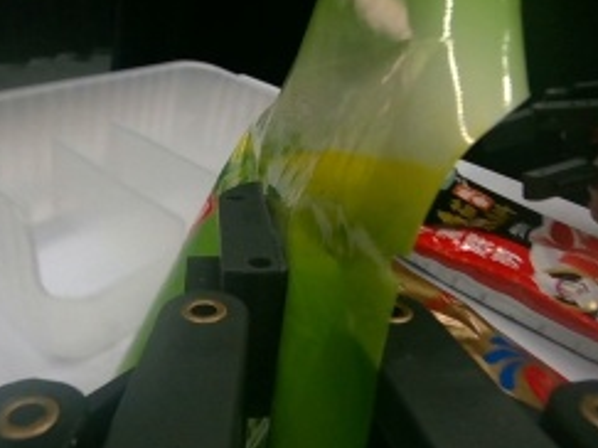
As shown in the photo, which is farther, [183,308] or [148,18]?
[148,18]

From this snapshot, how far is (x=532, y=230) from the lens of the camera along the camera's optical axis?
419 millimetres

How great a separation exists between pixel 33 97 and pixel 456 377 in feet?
1.067

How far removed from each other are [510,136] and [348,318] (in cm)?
43.5

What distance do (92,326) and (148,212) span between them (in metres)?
0.075

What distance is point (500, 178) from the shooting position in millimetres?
560

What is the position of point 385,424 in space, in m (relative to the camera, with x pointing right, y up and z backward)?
(0.010, -0.025, -0.067)

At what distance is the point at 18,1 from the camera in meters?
2.150

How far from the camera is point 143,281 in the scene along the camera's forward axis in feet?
0.897

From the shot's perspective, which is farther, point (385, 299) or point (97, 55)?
point (97, 55)

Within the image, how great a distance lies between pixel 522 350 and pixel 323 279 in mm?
278

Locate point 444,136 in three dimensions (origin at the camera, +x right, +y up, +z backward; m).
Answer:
(0.016, 0.010, -0.064)

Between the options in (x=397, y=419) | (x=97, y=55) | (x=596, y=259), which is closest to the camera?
(x=397, y=419)

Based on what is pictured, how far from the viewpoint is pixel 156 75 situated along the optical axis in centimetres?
39.8

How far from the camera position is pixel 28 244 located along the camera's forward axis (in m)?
0.224

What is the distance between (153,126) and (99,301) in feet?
0.657

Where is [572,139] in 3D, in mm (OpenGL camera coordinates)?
(212, 66, -452)

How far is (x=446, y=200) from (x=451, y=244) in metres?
0.059

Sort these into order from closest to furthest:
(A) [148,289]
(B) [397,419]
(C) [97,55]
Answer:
(B) [397,419] → (A) [148,289] → (C) [97,55]

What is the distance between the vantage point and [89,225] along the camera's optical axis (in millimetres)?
343

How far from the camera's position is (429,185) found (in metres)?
0.064

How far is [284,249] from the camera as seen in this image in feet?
0.284

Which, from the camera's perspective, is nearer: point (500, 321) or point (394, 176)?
point (394, 176)
